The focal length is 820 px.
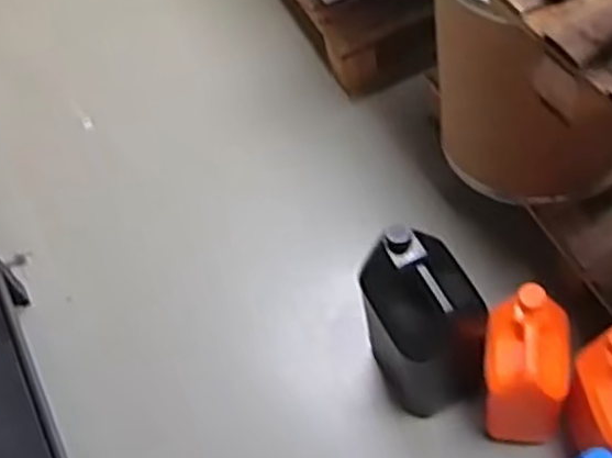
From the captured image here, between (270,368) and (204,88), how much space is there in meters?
0.791

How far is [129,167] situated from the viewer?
6.829 feet

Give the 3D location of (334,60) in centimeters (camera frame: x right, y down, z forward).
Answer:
(7.3, -41.3, 205.2)

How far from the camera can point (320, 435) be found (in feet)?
5.563

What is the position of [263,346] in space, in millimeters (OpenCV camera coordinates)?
(-91, 254, 1780)

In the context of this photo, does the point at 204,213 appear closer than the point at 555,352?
No

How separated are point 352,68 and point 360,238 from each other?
468 millimetres

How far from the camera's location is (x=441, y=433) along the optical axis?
1600 mm

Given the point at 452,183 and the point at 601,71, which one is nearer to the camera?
the point at 601,71

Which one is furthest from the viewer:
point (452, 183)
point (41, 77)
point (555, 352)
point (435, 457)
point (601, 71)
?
point (41, 77)

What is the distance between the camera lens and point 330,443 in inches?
66.35

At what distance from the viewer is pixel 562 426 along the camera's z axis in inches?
57.77

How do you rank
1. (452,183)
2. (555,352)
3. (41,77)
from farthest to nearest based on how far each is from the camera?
(41,77) > (452,183) > (555,352)

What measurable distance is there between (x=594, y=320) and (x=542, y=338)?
0.298m

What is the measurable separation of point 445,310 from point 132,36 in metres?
1.390

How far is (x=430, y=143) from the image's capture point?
202.0 centimetres

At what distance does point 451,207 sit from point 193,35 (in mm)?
908

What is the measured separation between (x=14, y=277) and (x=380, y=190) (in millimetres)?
836

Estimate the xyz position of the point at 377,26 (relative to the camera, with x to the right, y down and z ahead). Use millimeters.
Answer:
(175, -488, 2009)

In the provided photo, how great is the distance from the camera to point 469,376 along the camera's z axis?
5.006 ft

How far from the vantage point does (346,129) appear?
205.7cm

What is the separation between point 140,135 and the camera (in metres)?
2.120
